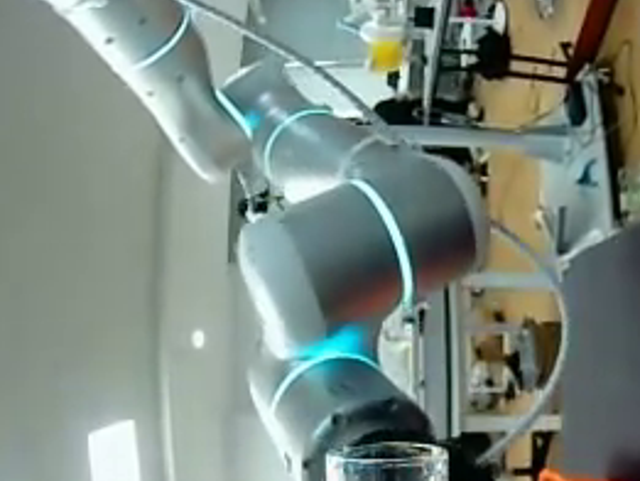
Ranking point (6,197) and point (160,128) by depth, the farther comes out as point (160,128).
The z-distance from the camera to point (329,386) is 0.34 metres.
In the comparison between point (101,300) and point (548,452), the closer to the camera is point (548,452).
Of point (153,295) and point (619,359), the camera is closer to point (619,359).
